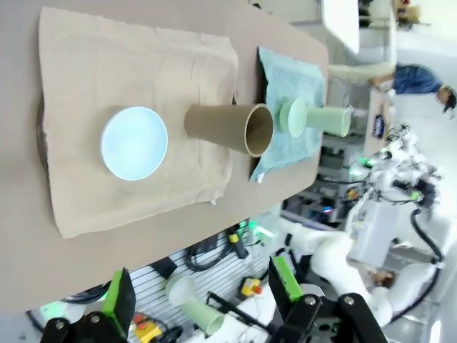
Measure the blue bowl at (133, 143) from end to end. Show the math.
Real span ≈ 11.5 cm
Edge pixels: (133, 107), (133, 180)
Span in pixels = 180 − 107 = 73 px
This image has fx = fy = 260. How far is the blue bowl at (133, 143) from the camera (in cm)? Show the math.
Distance = focal length × real span / span in pixels = 260 × 11.5 / 73 = 41.0 cm
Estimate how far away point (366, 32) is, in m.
2.95
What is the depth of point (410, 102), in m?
3.65
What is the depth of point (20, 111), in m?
0.28
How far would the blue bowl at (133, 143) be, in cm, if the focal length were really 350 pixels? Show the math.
Distance = focal length × real span / span in pixels = 350 × 11.5 / 73 = 55.1 cm
